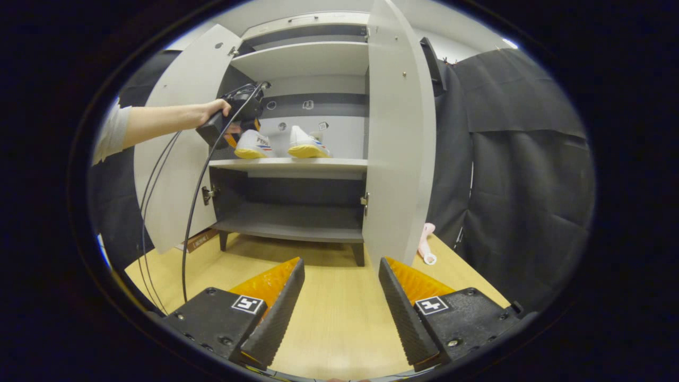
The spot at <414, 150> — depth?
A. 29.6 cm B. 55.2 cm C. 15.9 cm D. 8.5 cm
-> C.
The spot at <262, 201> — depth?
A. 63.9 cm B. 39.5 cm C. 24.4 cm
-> A.
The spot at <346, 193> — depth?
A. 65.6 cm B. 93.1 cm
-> A.
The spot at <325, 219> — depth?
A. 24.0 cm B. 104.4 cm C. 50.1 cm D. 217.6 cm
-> C.
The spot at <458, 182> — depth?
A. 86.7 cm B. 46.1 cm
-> A.
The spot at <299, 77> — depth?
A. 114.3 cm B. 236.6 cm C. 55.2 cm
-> C.
